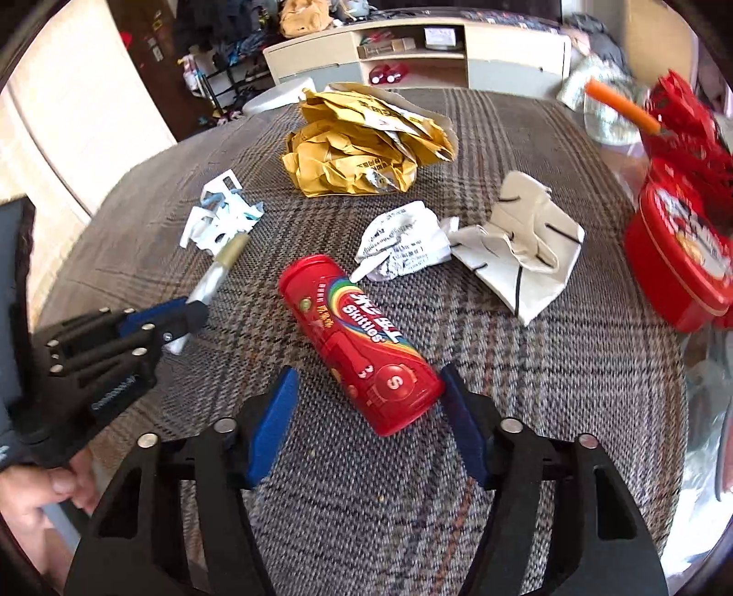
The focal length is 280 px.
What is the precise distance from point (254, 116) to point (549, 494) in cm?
56.5

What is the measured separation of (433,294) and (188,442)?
128mm

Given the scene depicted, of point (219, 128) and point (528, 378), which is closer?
point (528, 378)

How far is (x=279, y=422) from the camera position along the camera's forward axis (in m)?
0.087

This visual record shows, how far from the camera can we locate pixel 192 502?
106 millimetres

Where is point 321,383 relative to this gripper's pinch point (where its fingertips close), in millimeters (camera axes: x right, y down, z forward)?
(-22, 3, 3)

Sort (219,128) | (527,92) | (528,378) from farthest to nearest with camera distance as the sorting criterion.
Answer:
(527,92), (219,128), (528,378)

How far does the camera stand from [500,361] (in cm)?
12.0

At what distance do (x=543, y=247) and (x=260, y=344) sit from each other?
159 millimetres

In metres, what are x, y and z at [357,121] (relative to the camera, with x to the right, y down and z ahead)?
(-0.004, -0.099, 0.133)

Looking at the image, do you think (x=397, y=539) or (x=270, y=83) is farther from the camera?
(x=270, y=83)

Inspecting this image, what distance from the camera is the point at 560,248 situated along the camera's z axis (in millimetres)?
114

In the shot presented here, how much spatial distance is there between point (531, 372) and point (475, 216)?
0.103 meters

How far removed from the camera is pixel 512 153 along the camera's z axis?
198 mm

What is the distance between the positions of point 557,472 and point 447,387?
5.3 centimetres

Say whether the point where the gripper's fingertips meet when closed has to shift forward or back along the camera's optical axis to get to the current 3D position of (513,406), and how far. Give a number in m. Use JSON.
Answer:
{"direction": "back", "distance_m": 0.021}

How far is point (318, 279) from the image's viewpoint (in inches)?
5.06

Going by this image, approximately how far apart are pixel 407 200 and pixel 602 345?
15.6 cm

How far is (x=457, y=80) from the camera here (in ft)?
3.412

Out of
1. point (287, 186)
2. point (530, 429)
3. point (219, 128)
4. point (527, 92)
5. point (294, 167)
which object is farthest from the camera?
point (527, 92)

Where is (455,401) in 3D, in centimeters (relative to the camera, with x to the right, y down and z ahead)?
(3.1, 3.5, 9.0)

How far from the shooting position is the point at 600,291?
12.3cm

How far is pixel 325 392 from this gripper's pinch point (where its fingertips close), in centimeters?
2.1

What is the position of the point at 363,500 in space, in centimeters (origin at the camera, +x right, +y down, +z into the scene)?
(-0.1, 8.6, 10.0)

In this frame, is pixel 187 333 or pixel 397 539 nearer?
pixel 397 539

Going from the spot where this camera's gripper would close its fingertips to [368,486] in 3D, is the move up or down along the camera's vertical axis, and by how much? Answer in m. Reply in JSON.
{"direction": "down", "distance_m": 0.044}

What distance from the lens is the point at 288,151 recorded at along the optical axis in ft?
0.632
